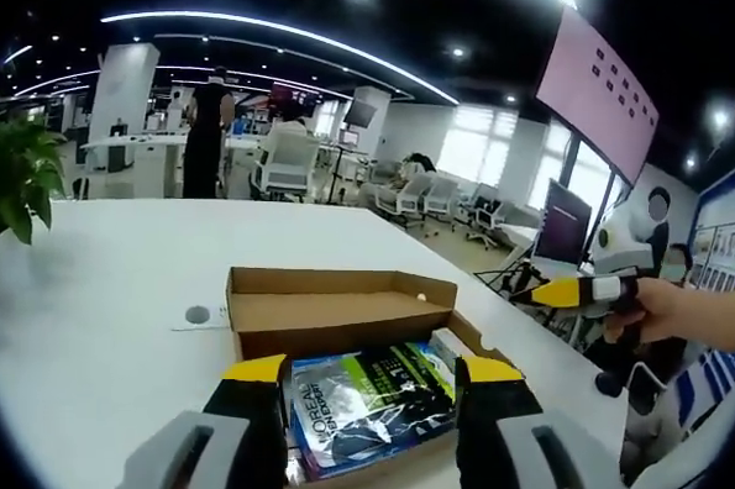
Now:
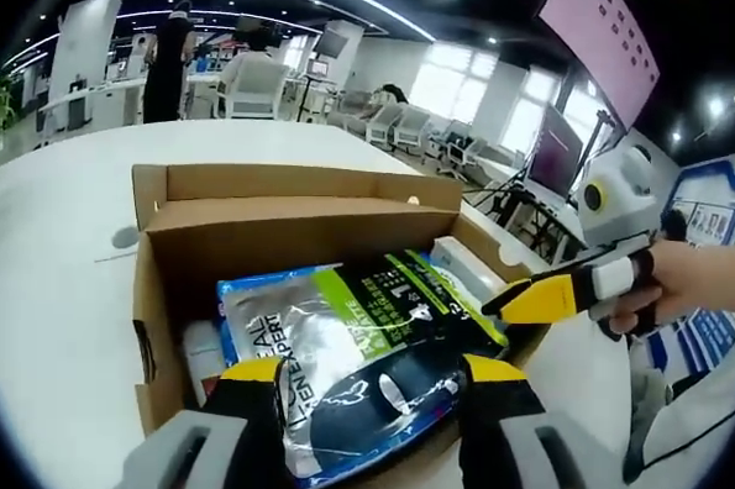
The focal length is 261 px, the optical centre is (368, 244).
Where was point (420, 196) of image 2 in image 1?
[426, 294]
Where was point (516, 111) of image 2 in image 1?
[540, 168]
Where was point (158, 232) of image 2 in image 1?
[245, 332]
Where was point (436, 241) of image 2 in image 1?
[433, 332]
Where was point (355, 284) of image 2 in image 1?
[367, 367]
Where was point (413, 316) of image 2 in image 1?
[402, 389]
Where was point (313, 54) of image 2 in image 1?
[344, 125]
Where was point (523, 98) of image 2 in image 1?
[545, 153]
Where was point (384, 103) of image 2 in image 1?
[413, 174]
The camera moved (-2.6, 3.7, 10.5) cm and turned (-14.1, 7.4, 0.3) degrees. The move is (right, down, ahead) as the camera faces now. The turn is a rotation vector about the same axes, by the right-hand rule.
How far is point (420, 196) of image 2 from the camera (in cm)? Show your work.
Same point in image 1: (426, 294)
Lens distortion: small
Without the rotation = (426, 294) rotated by (14.1, -7.4, -0.3) degrees = (391, 229)
Disparity in y = 229 - 196 = 33 px
Pixels from centre = 229 - 244 = -15 px
Depth = (focal length * move down - pixels from centre * move ahead) / disparity = (261 * 3.7 - (-15) * 10.5) / 33 = (965.7 - (-157.5)) / 33 = 1123.2 / 33 = 34.0 cm
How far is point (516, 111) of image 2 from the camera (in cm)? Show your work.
Same point in image 1: (540, 168)
Lens distortion: too large to triangulate
Depth by eye: about 357.6 cm
